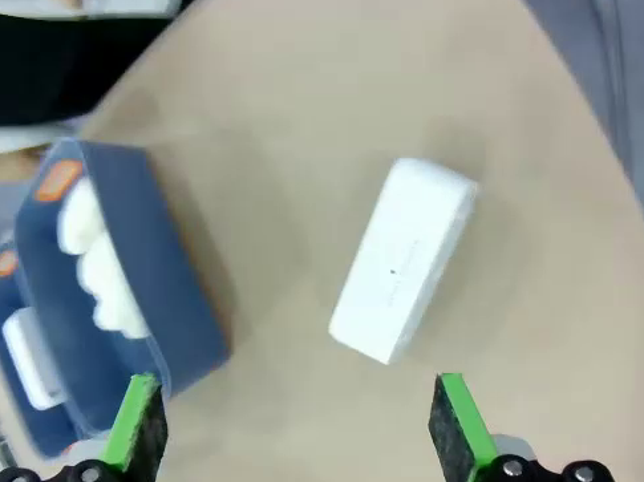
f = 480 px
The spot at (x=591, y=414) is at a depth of 12.7 inches.
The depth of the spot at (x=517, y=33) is 13.1 inches.
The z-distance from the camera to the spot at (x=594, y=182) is 12.2 inches.
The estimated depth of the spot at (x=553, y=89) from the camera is 12.7 inches.
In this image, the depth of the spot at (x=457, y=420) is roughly 4.5 inches.
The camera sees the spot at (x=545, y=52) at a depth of 12.6 inches.
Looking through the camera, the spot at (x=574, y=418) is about 13.1 inches away.
